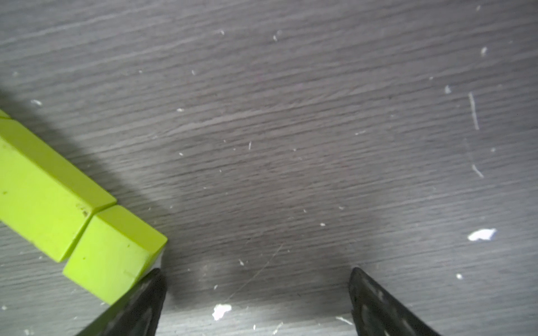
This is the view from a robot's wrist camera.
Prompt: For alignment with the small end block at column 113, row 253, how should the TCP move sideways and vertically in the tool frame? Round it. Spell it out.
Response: six centimetres left and two centimetres up

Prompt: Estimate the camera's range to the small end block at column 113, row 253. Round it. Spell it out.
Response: eight centimetres

